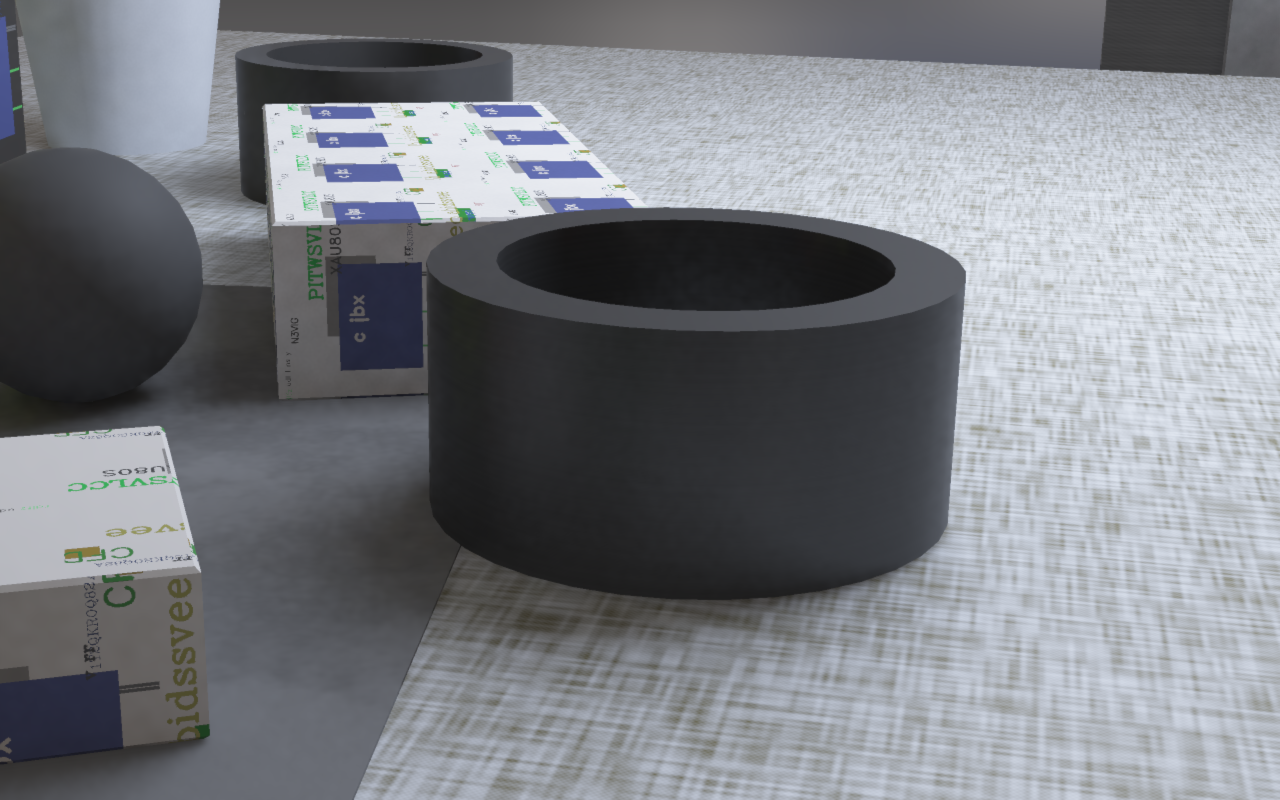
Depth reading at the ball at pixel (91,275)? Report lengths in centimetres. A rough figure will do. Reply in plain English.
The camera's distance to the ball at pixel (91,275) comes out to 39 centimeters.
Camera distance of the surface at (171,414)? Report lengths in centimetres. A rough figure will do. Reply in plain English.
From where the picture was taken, the surface at (171,414) is about 41 centimeters away.
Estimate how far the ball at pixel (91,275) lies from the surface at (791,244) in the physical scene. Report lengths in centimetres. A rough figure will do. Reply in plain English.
A string stretched from the surface at (791,244) to the ball at pixel (91,275) would measure 15 centimeters.
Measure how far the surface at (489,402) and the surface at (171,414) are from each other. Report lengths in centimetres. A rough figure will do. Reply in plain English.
The segment joining the surface at (489,402) and the surface at (171,414) has a length of 12 centimeters.
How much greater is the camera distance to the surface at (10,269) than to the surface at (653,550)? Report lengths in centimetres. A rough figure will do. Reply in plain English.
Taking the surface at (653,550) as the reference, the surface at (10,269) is farther away by 7 centimeters.
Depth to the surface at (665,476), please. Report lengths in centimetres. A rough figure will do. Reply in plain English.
The camera's distance to the surface at (665,476) comes out to 31 centimeters.
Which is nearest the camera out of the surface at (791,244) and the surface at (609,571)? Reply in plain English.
Comparing the surface at (791,244) and the surface at (609,571), the smaller distance from the camera belongs to the surface at (609,571).
